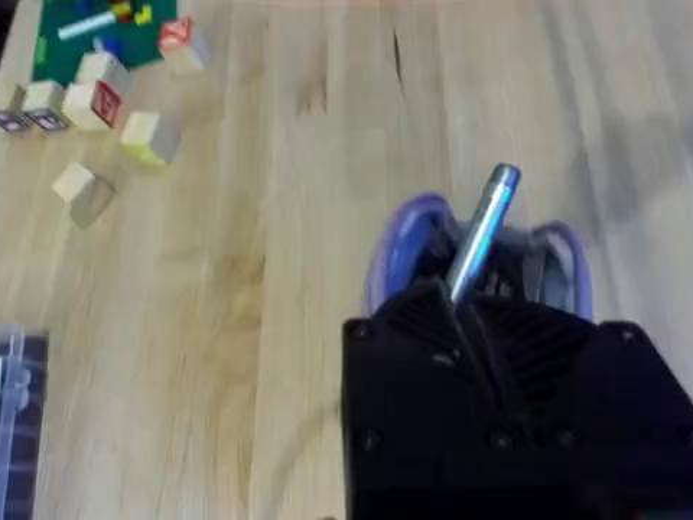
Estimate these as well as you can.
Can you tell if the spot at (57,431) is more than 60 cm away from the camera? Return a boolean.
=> false
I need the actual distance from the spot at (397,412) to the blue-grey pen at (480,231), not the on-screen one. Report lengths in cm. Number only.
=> 8.2
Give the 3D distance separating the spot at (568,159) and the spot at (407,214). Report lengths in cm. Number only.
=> 16.4
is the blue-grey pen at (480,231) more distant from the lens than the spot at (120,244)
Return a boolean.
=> false
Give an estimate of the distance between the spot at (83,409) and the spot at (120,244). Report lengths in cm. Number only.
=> 12.9
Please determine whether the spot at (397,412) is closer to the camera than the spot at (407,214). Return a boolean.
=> true
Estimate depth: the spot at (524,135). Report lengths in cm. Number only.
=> 36.9
